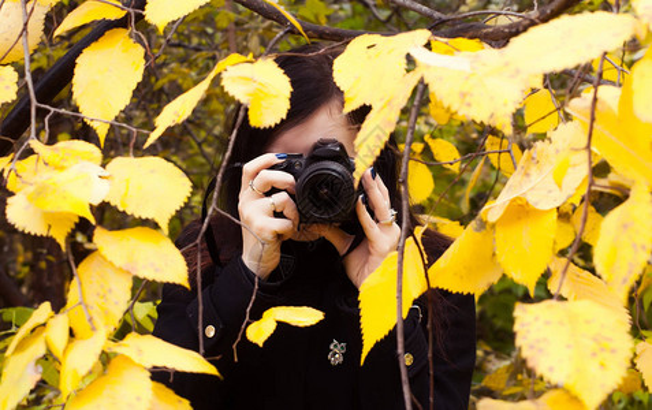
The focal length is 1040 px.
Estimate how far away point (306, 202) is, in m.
1.233
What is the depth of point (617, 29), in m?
0.787
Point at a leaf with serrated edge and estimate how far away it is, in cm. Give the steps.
Location: (387, 294)
Edge pixels: (360, 361), (423, 230)
Apparent size = √((423 − 360)² + (361 − 230)²) = 145 px
Actual size ≈ 13.2 cm
Depth = focal length × actual size ÷ apparent size = 1040 × 13.2 ÷ 145 = 94.7 cm
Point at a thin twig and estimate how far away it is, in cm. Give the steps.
Location: (588, 179)
Edge pixels: (558, 297), (604, 53)
Apparent size = √((604 − 558)² + (297 − 53)²) = 248 px
Actual size ≈ 19.0 cm
Depth = focal length × actual size ÷ apparent size = 1040 × 19.0 ÷ 248 = 79.7 cm
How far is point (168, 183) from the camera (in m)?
0.937
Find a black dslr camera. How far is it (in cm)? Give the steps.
Location: (323, 183)
Edge pixels: (315, 144), (332, 223)
Apparent size = √((332 − 315)² + (223 − 144)²) = 81 px
Actual size ≈ 9.5 cm
Depth = focal length × actual size ÷ apparent size = 1040 × 9.5 ÷ 81 = 122.0 cm
